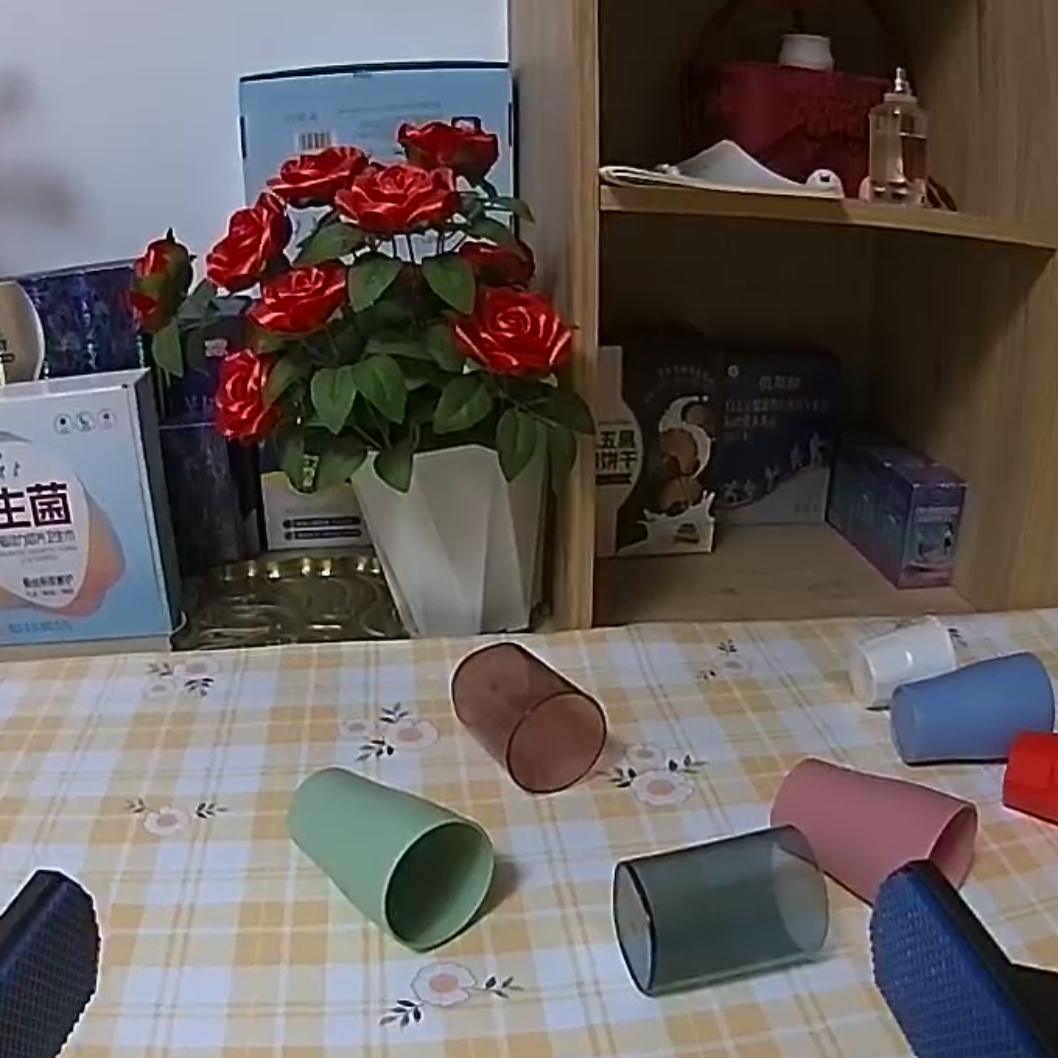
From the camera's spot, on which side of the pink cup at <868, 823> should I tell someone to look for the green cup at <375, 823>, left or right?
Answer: Left
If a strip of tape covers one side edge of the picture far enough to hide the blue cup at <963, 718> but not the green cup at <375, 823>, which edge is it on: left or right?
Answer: Right
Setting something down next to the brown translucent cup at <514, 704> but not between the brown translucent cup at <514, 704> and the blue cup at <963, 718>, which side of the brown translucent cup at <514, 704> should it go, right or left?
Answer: Left
